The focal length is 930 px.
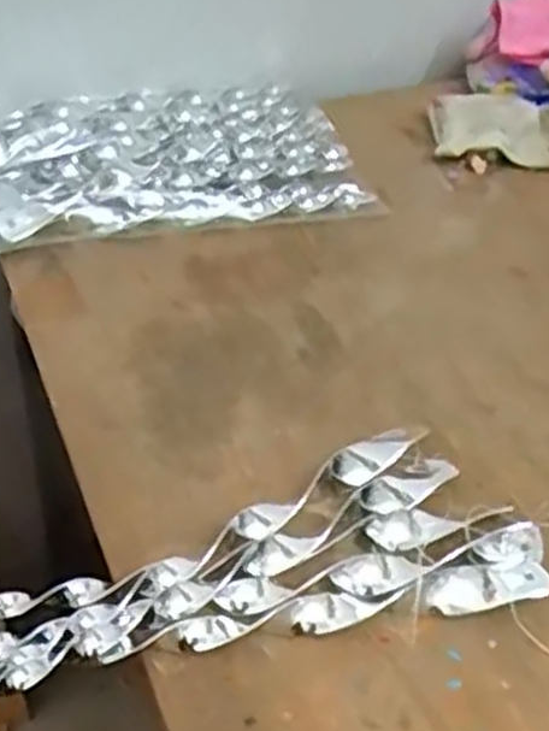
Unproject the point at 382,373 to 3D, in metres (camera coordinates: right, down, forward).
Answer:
(0.068, 0.005, 0.596)

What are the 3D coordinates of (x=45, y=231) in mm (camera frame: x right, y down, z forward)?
(-161, -94, 645)

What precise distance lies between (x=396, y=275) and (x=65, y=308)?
23.3 centimetres

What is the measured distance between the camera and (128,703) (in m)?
1.14

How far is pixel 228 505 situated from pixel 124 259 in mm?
229

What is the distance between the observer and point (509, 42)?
2.795ft

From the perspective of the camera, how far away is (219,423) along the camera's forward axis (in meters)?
0.54

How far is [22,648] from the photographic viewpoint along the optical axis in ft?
1.35

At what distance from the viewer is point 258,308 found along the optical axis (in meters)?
0.63

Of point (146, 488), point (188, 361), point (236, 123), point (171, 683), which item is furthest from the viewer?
point (236, 123)

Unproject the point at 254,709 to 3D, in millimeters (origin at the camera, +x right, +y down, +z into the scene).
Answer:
(-9, 155, 415)

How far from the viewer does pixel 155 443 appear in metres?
0.53

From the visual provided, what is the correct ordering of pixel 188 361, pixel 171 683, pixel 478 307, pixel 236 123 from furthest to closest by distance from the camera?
1. pixel 236 123
2. pixel 478 307
3. pixel 188 361
4. pixel 171 683

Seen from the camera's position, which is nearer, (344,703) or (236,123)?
(344,703)

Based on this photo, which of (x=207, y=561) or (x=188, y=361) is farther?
(x=188, y=361)

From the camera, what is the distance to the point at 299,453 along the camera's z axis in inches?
21.14

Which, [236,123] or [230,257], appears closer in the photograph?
[230,257]

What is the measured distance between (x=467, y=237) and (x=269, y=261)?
0.15 m

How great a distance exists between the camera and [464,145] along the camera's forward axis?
78.8cm

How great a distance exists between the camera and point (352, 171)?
30.26 inches

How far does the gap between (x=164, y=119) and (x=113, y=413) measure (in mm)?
302

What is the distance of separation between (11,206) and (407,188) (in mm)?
320

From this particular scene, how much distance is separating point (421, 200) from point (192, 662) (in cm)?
44.8
